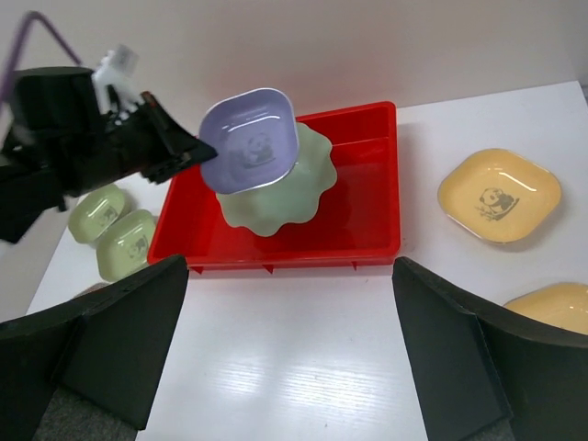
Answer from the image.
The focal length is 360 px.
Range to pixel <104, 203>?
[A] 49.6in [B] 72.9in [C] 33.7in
[C]
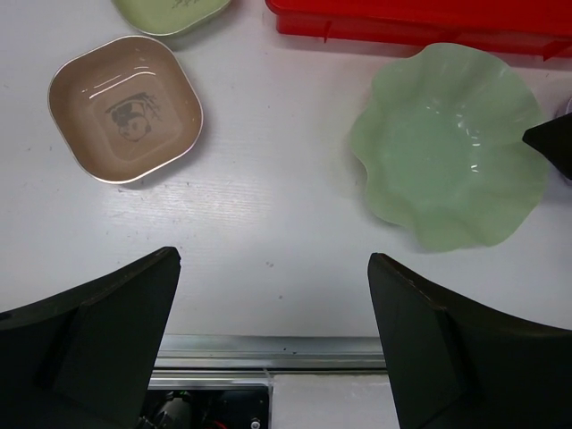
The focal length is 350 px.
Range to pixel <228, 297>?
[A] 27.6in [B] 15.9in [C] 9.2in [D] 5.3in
[B]
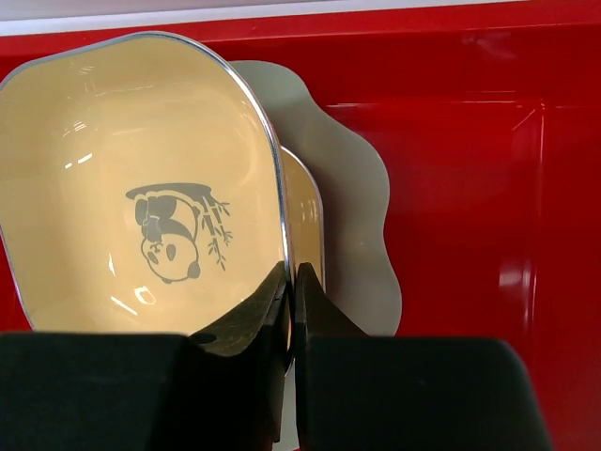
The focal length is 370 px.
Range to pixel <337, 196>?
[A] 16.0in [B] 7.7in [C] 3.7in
[B]
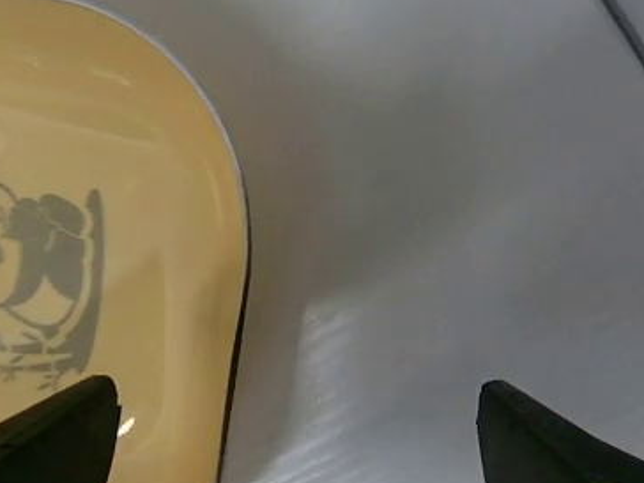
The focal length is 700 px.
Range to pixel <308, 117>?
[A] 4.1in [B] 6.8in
[B]
